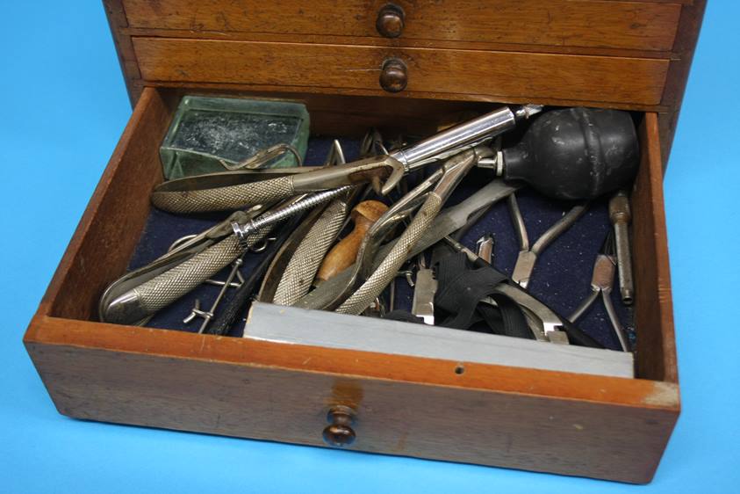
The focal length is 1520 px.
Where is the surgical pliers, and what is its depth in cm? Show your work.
Position in the image: (604, 289)
Edge pixels: (609, 232), (623, 350)
Size in the image = √((623 − 609)² + (350 − 232)²) = 119 px
Actual size ≈ 6.8 cm
Distance = focal length × actual size / size in the image = 1520 × 6.8 / 119 = 86.9 cm
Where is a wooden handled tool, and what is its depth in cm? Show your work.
Position in the image: (351, 240)
Edge pixels: (322, 280), (377, 200)
Size in the image = √((377 − 322)² + (280 − 200)²) = 97 px
Actual size ≈ 5.6 cm
Distance = focal length × actual size / size in the image = 1520 × 5.6 / 97 = 87.8 cm
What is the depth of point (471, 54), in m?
0.88
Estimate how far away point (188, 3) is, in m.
0.87
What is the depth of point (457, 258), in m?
0.86
